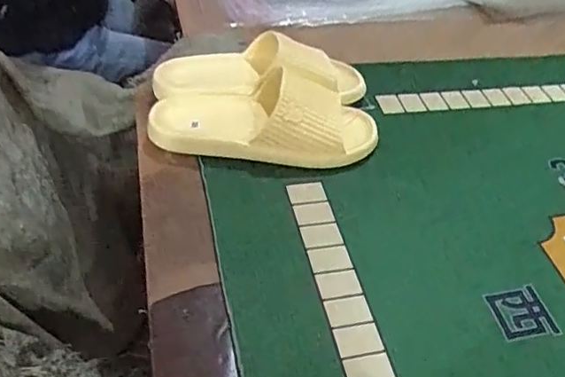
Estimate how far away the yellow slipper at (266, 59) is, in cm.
68.1
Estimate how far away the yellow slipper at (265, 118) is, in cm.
63.2
